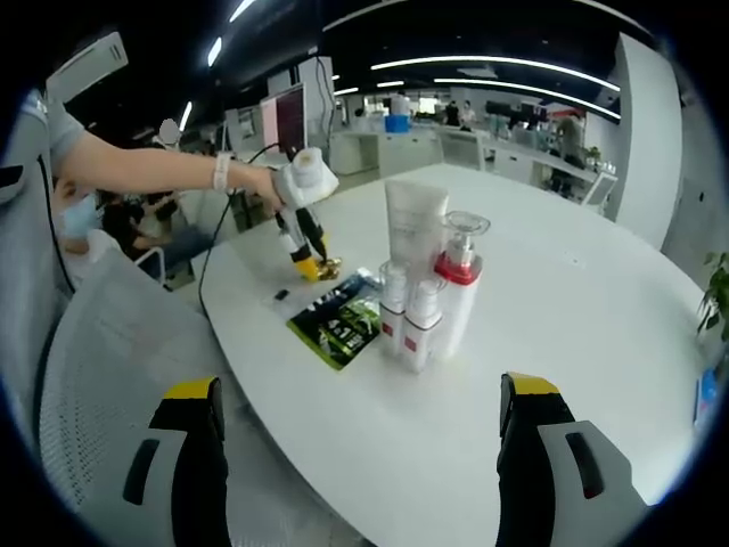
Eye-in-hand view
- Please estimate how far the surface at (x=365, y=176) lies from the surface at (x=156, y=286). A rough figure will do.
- It comes to 3416 millimeters.
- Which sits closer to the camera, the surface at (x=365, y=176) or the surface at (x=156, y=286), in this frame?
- The surface at (x=156, y=286), it seems.
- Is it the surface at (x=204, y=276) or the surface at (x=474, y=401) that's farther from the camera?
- The surface at (x=204, y=276).
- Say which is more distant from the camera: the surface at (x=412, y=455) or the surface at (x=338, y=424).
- Farther: the surface at (x=338, y=424)
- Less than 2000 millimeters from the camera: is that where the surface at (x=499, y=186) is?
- yes
